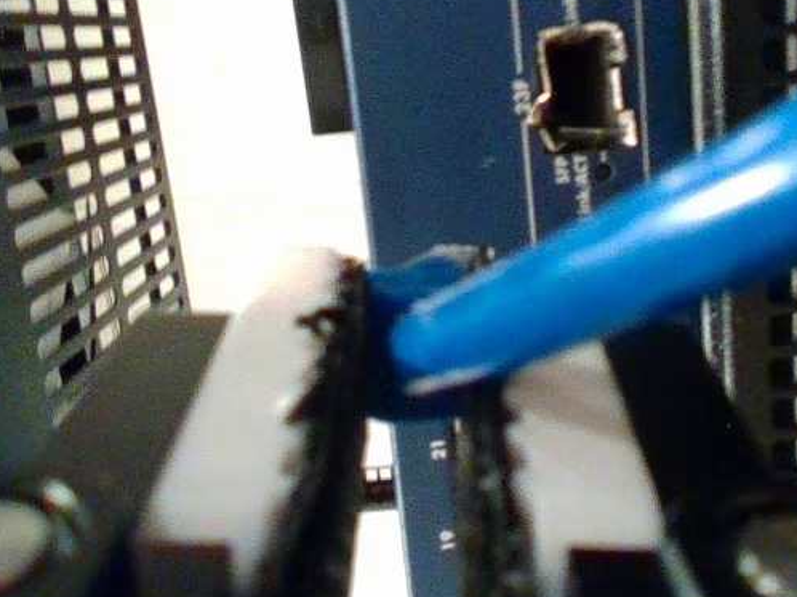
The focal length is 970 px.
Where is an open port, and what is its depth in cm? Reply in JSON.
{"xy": [578, 90], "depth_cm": 13.1}
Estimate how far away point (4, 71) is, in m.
0.372
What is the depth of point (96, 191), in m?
0.444
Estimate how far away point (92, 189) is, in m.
0.440
